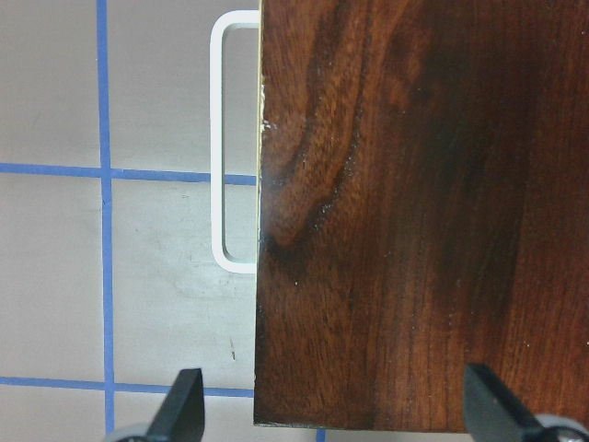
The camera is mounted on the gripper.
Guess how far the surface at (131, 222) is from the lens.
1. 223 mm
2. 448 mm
2

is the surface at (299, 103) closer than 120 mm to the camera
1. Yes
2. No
2

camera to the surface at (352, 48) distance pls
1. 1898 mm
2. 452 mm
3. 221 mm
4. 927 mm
3

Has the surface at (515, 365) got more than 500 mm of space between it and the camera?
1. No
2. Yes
1

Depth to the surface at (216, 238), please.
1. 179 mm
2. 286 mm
2

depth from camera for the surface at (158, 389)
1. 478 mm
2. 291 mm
1

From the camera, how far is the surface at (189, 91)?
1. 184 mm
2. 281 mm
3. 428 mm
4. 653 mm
3

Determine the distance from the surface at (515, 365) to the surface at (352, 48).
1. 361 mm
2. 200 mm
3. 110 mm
2

